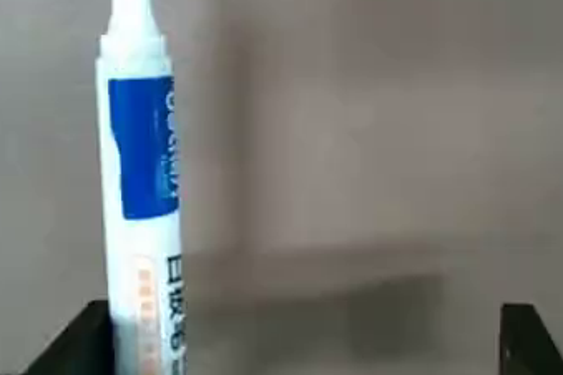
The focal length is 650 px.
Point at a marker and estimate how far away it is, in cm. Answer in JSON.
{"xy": [135, 70], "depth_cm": 11.8}
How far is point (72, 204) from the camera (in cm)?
17.2
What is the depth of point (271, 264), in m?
0.172
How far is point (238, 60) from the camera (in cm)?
16.5
